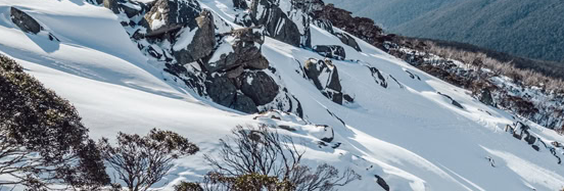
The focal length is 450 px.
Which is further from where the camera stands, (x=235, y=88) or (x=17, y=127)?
(x=235, y=88)

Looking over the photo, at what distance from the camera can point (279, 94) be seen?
3685 centimetres

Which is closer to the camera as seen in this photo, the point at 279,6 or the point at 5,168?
the point at 5,168

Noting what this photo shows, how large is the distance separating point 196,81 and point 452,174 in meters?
21.1

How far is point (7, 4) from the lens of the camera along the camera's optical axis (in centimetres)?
3272

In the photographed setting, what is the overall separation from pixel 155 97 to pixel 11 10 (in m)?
12.5

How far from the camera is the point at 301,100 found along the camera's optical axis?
3963 centimetres

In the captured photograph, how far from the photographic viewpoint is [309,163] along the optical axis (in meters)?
21.3

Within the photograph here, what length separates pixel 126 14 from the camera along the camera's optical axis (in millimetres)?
40290

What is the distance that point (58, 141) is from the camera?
454 inches

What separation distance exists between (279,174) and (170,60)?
744 inches

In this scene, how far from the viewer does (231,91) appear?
35.5 m

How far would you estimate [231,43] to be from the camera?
36329 millimetres

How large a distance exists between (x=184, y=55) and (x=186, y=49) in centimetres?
52

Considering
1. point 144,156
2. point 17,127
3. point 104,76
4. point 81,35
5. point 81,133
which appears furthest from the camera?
point 81,35

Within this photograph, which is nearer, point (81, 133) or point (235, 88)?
point (81, 133)

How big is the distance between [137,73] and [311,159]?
14.5 metres

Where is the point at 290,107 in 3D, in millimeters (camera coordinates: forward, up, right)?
(36294, -954, 839)

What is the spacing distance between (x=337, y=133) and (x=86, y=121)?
17113 millimetres

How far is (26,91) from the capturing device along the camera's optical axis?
37.3 feet

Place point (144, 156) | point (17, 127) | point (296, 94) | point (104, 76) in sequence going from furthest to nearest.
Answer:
point (296, 94) > point (104, 76) > point (144, 156) > point (17, 127)

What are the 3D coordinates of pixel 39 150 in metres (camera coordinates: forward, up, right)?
(11.19, -1.27, -5.61)

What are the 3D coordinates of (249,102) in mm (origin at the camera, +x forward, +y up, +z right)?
(35531, -524, -2357)
